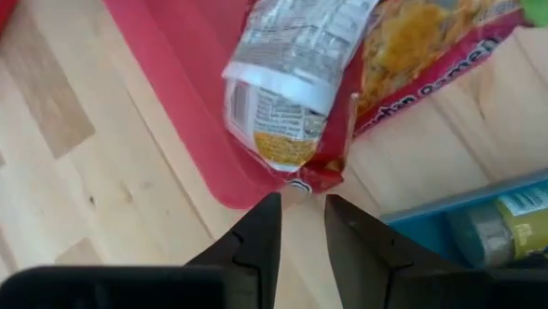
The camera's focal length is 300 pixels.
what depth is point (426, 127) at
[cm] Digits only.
23.1
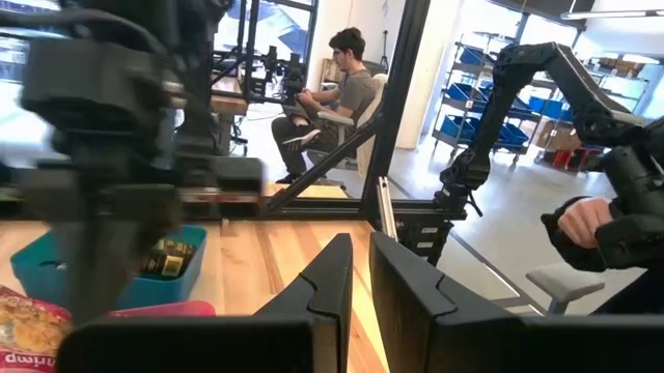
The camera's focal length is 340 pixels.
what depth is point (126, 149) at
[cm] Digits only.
19.6
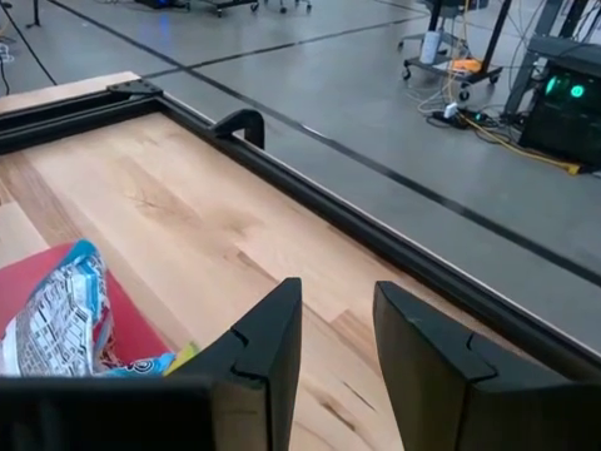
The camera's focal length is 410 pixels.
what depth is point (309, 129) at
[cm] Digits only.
262.2
